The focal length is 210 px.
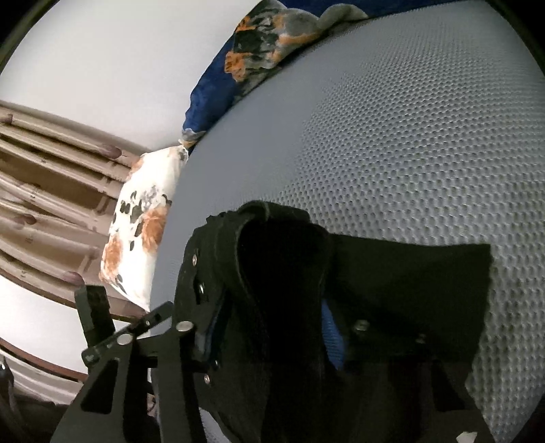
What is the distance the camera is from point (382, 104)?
0.127 m

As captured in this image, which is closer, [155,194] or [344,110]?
[344,110]

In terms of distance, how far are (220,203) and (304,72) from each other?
232 mm

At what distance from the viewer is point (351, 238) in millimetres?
128

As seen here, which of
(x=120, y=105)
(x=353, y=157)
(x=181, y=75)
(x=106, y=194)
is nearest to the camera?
(x=353, y=157)

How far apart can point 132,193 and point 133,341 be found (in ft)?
2.763

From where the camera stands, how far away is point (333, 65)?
0.618ft

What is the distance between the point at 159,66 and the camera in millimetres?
396

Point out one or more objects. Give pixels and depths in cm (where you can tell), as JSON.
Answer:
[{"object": "brown slatted headboard", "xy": [50, 204]}, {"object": "pants", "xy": [283, 273]}, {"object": "white floral pillow", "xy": [139, 232], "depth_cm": 63.8}]

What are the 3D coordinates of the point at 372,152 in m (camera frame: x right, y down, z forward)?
(0.071, -0.055, 0.128)

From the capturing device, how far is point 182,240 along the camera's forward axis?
1.350 ft

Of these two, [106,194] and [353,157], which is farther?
[106,194]

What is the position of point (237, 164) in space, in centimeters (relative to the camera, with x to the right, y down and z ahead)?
(-5.0, -9.7, 29.6)

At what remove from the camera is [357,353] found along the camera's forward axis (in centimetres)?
6.4

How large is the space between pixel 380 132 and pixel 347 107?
5.2 centimetres

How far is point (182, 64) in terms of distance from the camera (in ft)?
1.287

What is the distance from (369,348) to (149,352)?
0.087m

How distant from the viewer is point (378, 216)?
114mm
